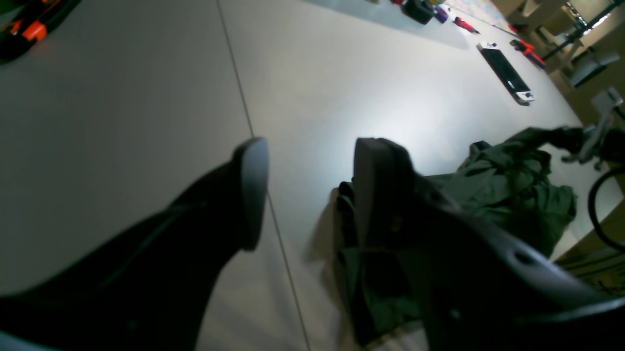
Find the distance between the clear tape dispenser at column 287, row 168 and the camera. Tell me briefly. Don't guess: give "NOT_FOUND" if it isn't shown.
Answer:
NOT_FOUND
At which pixel can you see the table, and how far away, in cm? Don't guess: give "NOT_FOUND" if it isn't shown.
Answer:
column 390, row 117, 43.9 cm
